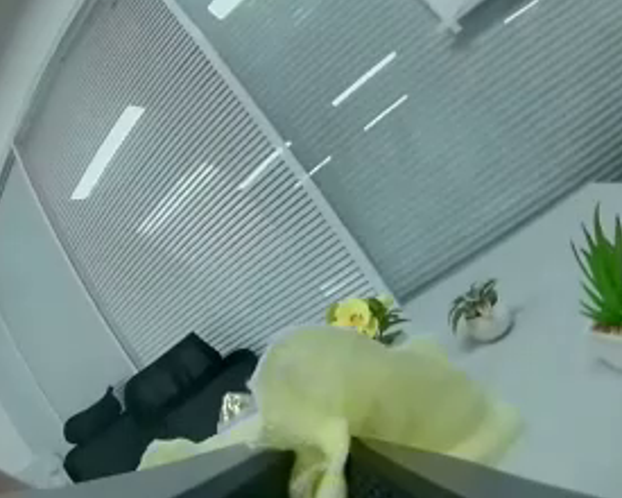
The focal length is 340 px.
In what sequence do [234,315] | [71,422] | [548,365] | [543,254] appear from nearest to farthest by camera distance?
[548,365] < [543,254] < [234,315] < [71,422]

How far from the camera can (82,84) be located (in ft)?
3.975

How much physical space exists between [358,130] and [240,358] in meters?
0.771

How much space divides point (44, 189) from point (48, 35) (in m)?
0.746

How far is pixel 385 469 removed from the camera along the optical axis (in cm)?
7.9

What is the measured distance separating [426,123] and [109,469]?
65.56 inches

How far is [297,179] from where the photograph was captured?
96.5 centimetres

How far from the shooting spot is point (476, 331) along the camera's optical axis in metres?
0.417

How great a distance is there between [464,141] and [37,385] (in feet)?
8.740

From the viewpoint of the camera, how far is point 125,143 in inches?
46.00

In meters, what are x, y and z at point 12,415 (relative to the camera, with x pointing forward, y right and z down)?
(2.115, -2.495, 1.349)

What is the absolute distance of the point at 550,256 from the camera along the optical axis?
511 mm

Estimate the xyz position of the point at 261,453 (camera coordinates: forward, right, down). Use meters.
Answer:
(0.092, -0.015, 0.061)

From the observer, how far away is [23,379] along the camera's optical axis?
6.061ft

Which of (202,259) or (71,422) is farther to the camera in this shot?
(71,422)

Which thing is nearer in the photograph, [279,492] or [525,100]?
[279,492]

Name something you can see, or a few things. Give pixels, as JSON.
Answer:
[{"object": "yellow cloth", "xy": [365, 401]}]

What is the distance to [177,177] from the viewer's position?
43.58 inches
